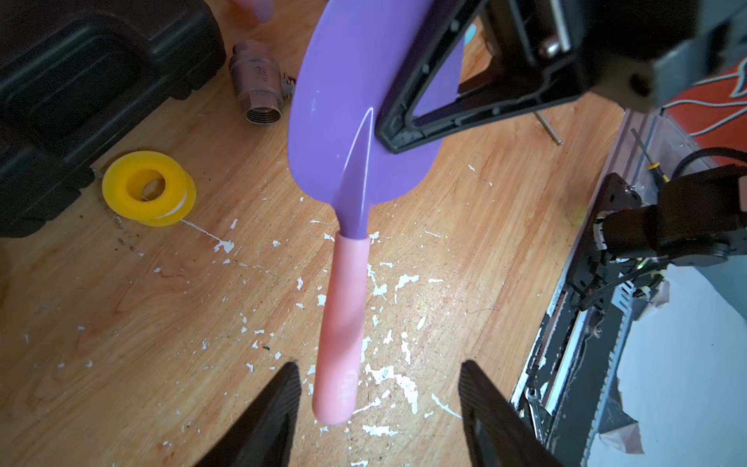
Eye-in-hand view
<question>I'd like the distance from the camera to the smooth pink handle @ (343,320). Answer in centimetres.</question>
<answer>12.0</answer>
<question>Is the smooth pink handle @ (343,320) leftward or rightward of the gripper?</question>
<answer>left</answer>
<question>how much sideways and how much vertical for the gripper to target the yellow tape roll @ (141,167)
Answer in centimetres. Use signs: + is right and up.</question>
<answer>[-20.0, 2.9]</answer>
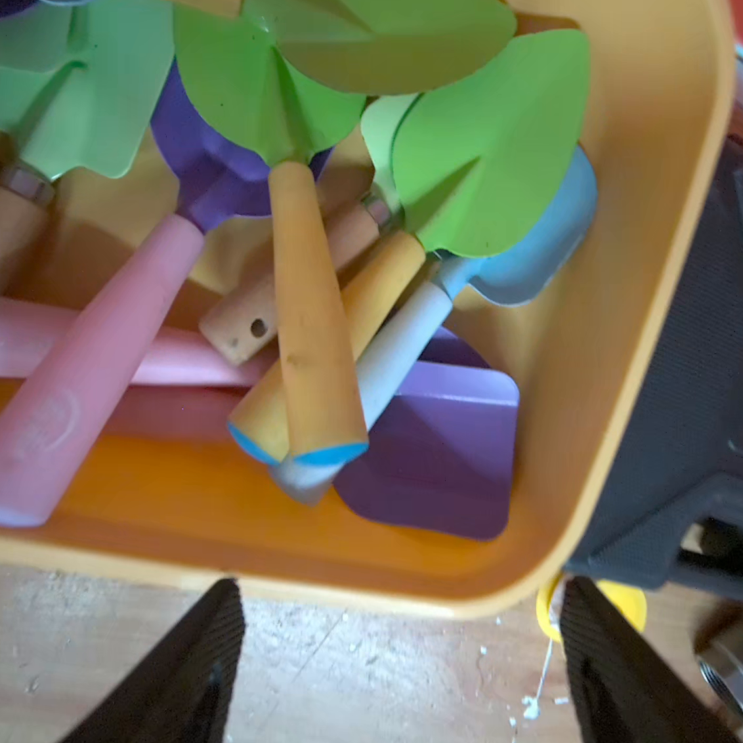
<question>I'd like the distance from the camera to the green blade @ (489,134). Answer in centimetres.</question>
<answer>20.0</answer>
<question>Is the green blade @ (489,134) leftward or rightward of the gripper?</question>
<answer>right</answer>
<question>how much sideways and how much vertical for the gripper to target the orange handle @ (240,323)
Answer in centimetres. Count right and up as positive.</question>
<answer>[-5.9, 2.3]</answer>
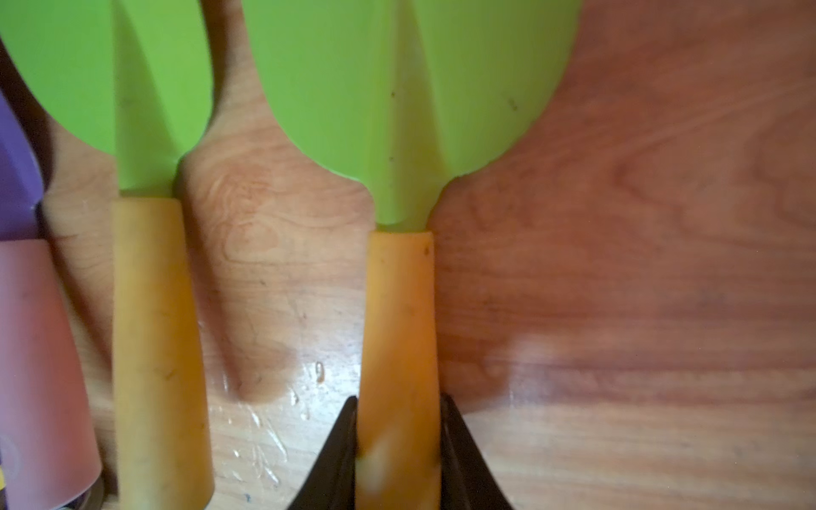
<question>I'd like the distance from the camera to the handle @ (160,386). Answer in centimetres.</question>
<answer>9.2</answer>
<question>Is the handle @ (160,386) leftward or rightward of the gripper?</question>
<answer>left</answer>
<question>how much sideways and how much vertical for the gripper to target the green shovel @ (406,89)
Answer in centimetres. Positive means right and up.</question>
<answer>[0.1, 8.9]</answer>
